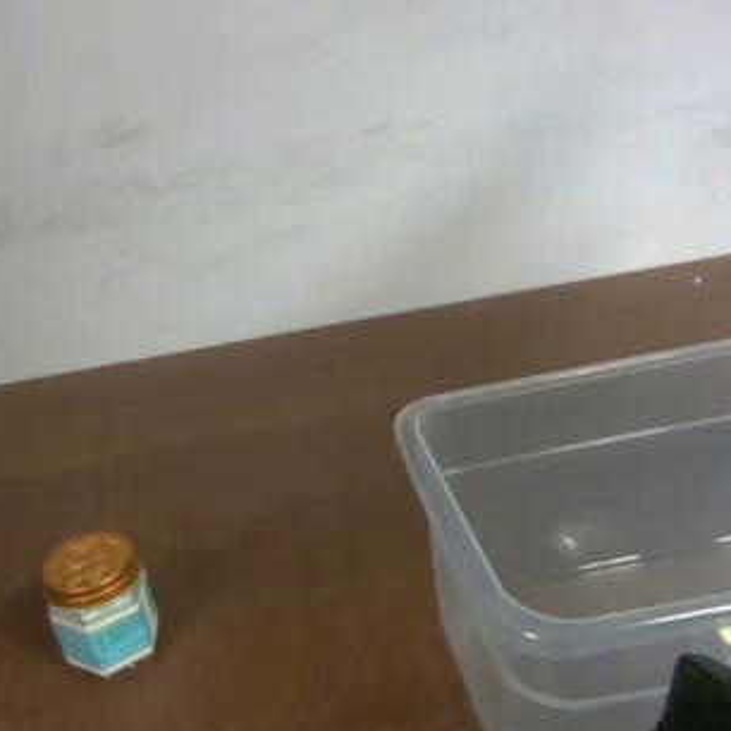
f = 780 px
the jar at [103, 612] est. width (meters) = 0.042
direct distance the jar at [103, 612]–the container at [717, 500] (meters) = 0.268
